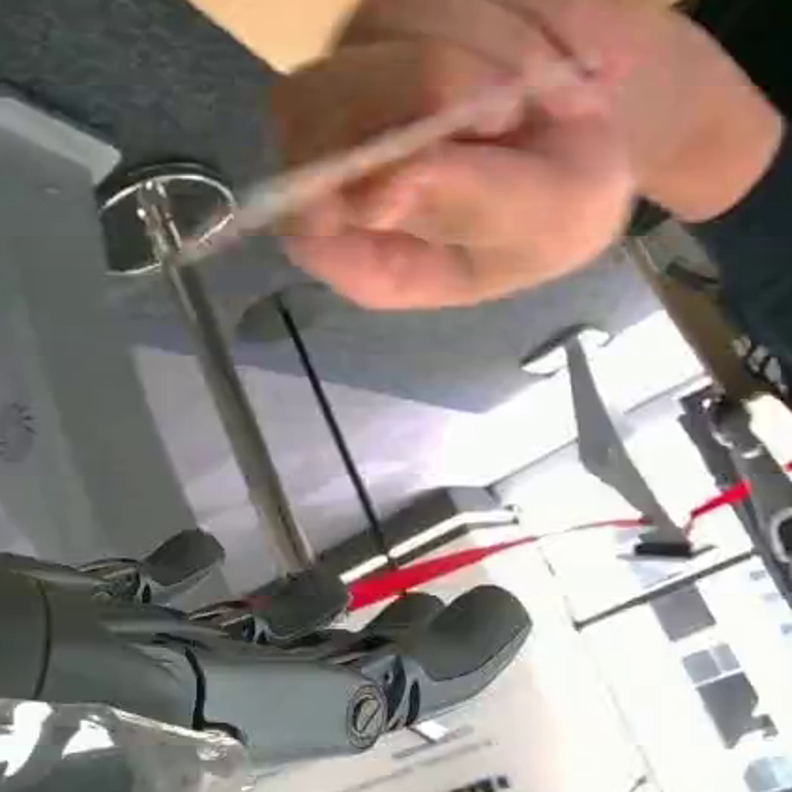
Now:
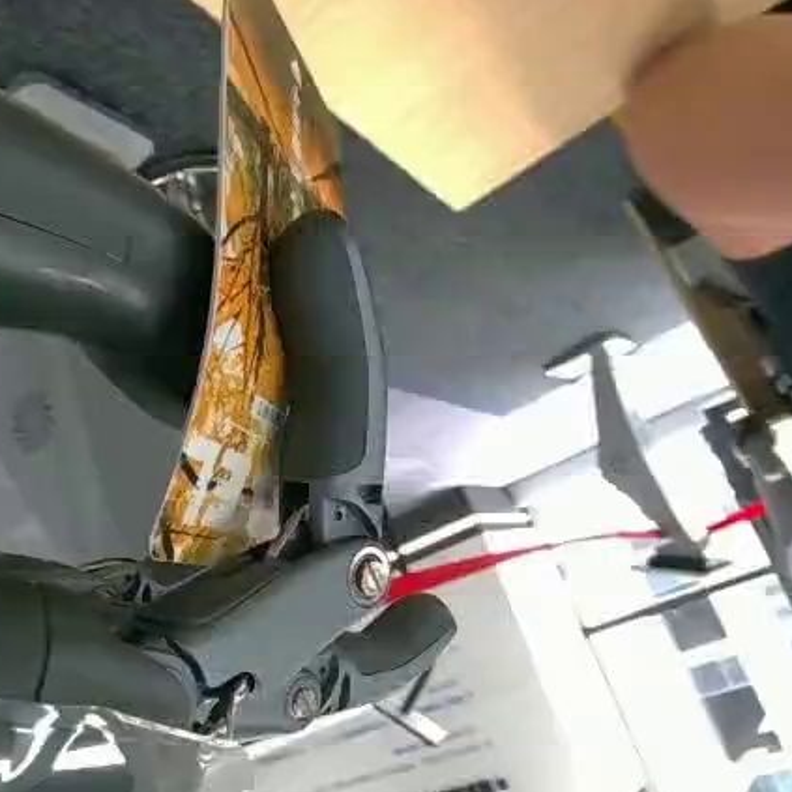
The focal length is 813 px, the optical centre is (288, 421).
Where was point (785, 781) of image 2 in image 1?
[781, 765]
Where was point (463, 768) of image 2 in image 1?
[463, 769]
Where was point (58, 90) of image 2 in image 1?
[24, 104]
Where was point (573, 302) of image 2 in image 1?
[546, 297]
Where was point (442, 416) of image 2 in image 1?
[424, 417]
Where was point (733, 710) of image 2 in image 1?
[726, 697]
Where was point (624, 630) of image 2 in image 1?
[614, 621]
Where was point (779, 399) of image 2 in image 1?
[753, 378]
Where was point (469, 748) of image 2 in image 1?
[468, 748]
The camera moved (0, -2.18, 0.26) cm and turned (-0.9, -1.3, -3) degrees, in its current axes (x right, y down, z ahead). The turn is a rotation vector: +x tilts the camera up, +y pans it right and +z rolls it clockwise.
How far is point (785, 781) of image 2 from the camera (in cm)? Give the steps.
Match in image 1: (781, 765)
Lens distortion: small
Without the rotation = (781, 765) rotated by (0.9, 1.3, 3) degrees = (784, 781)
Parallax in x = 784 - 785 = -1 px, too small to triangulate
Depth ≈ 480.1 cm
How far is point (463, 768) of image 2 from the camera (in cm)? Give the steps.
Match in image 1: (463, 769)
Lens distortion: small
Without the rotation = (463, 769) rotated by (0.9, 1.3, 3) degrees = (463, 765)
Parallax in y = 765 - 768 = -3 px, too small to triangulate
Depth ≈ 521.5 cm
